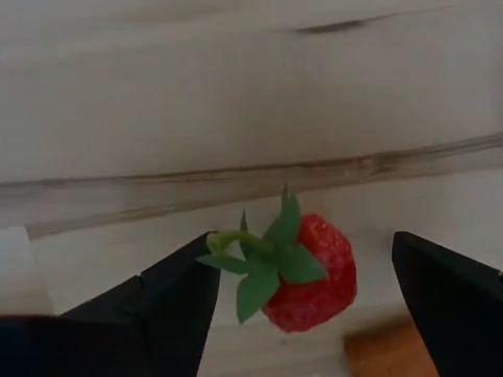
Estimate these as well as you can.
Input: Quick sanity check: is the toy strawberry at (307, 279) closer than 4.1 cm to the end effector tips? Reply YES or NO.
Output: YES
